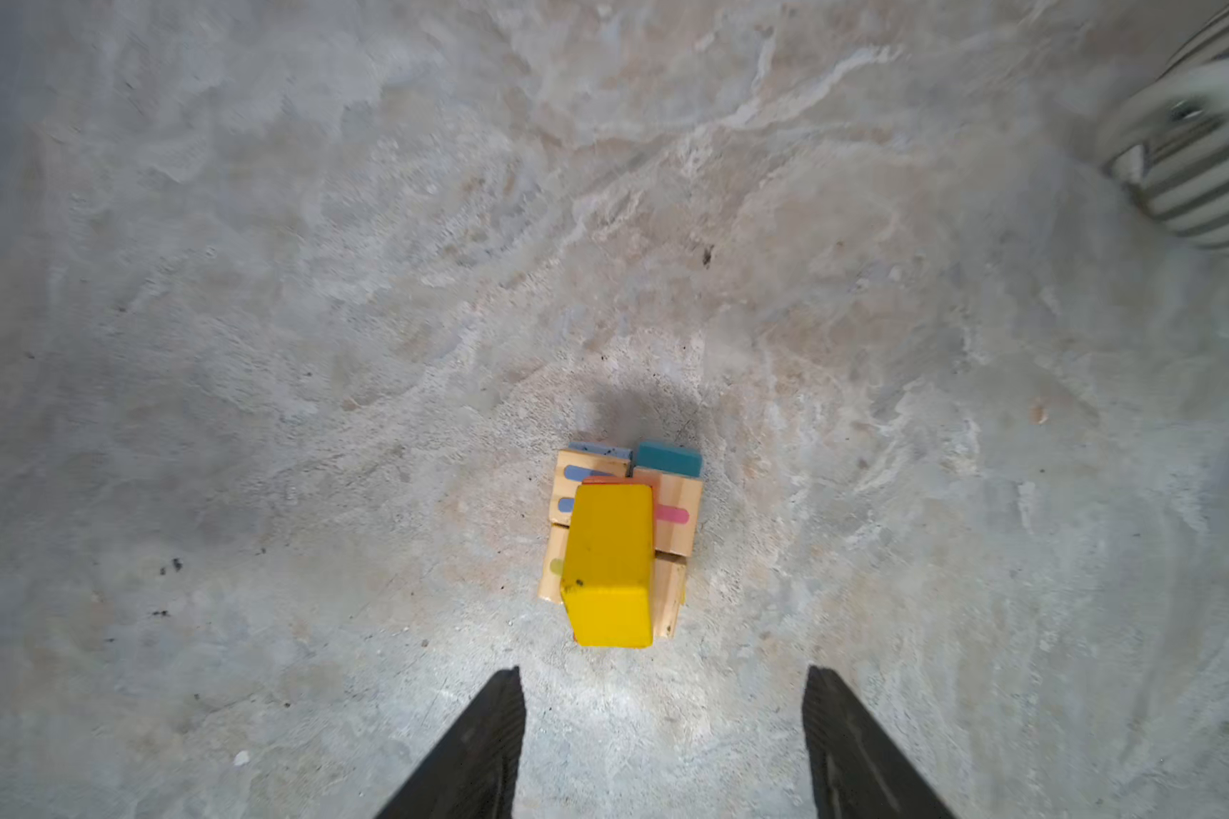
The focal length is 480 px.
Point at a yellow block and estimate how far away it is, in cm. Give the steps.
Position in the image: (607, 567)
Opposite edges: (564, 564), (652, 565)
Size in the image = √((652 - 564)² + (565 - 564)²) = 88 px
True size ≈ 3.1 cm
Distance = focal length × true size / size in the image = 480 × 3.1 / 88 = 16.9 cm
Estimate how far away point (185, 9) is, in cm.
25.9
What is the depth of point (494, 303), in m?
0.25
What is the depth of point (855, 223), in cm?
24.0
